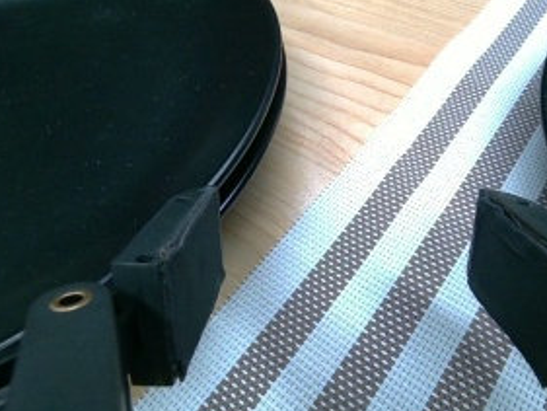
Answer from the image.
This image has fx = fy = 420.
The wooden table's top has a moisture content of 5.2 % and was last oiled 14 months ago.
So how far away from us is the surface at [472, 224] in this picture? [inches] Tell me briefly.
5 inches.
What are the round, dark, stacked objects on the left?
Black plates
Now find how far the surface at [472, 224] is from the surface at [475, 43]. [inches] Tell me briefly.
Around 4 inches.
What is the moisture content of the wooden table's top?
5.2 %
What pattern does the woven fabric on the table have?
It has alternating pale and grey-brown stripes.
What's the camera's distance to the striped woven placemat @ [386, 252]? [inches] Tell me briefly.
The depth is 5 inches.
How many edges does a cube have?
Twelve
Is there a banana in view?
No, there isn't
